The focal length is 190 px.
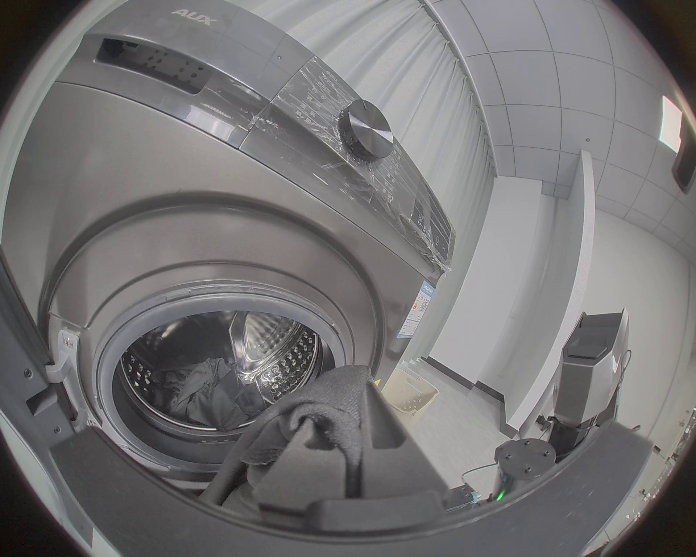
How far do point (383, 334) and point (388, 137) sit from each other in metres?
0.266

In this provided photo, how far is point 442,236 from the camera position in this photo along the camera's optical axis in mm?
303

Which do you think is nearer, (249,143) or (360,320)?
(249,143)

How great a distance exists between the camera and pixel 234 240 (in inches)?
5.21

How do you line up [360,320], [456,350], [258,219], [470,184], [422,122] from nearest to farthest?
[258,219] → [360,320] → [422,122] → [470,184] → [456,350]

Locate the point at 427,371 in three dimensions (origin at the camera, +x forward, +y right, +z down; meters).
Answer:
(1.962, 0.941, 1.108)

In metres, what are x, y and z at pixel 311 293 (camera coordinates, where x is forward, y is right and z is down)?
(0.193, -0.038, 0.017)

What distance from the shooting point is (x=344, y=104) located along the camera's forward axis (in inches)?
5.22

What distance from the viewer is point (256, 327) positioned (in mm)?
468

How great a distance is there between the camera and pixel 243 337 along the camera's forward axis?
44.3cm

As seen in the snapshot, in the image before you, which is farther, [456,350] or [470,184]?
[456,350]

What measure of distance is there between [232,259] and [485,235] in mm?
2867

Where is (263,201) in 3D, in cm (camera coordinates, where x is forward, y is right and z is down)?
(12.9, -6.3, -5.7)

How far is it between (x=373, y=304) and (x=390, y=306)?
3.7cm

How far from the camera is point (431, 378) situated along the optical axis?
5.936 ft

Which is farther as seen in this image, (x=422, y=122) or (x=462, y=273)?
(x=462, y=273)

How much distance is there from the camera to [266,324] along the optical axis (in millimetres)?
487

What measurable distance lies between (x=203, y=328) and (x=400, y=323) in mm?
445

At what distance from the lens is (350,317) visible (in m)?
0.240

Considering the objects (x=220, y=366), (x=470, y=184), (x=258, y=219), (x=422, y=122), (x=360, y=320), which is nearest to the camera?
(x=258, y=219)

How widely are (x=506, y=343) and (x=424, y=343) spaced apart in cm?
106.5

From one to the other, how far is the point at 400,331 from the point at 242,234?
28.7cm

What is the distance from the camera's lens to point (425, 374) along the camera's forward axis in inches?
72.61
